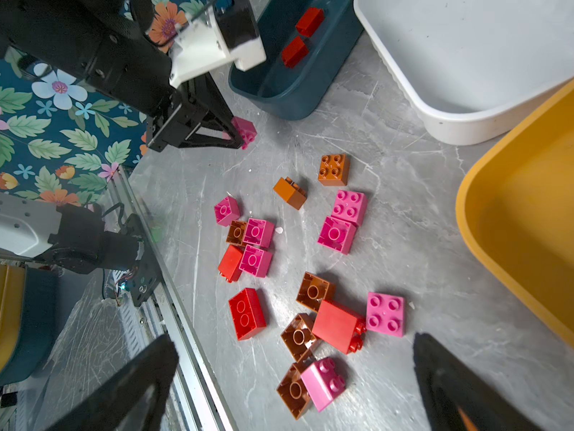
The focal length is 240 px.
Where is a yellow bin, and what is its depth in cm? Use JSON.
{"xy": [538, 201], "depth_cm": 19.9}
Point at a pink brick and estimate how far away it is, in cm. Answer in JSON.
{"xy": [385, 306], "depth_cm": 22.2}
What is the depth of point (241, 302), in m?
0.305
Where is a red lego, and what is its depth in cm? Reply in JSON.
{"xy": [244, 304], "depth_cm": 30.0}
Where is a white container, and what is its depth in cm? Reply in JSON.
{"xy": [476, 59], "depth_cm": 26.1}
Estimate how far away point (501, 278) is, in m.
0.152
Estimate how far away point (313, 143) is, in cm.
34.7
